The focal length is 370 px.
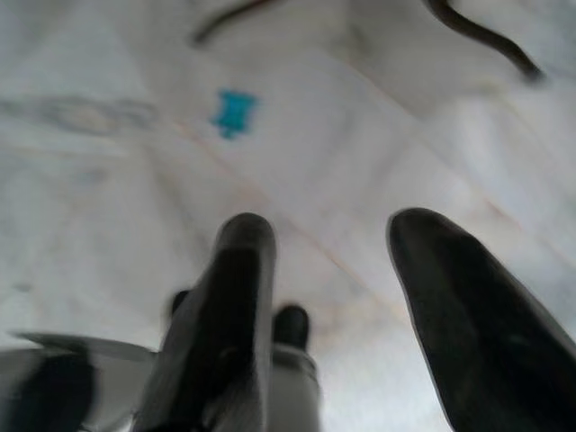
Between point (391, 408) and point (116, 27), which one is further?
point (116, 27)

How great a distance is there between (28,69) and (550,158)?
1.117 meters

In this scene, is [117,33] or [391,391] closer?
[391,391]

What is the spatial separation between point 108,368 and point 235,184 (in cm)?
41.1

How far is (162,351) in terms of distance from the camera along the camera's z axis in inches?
2.78

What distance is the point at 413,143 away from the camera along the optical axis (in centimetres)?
65.6

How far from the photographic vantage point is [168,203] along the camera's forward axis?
68.4cm

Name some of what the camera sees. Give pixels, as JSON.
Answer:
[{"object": "floor", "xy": [361, 136]}]

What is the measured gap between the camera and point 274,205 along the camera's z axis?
659mm

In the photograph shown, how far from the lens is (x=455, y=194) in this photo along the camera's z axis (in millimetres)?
635

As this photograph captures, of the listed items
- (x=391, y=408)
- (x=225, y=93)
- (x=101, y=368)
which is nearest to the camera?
(x=101, y=368)

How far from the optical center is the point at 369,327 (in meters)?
0.621

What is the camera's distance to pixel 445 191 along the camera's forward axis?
0.637 metres

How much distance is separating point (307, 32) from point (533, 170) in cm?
52.1

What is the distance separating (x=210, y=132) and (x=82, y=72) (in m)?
0.390

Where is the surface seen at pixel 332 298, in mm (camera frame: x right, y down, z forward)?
(76, 148, 632)

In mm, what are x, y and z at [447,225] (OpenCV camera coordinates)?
(38, 3, 86)

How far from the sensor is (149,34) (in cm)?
83.7
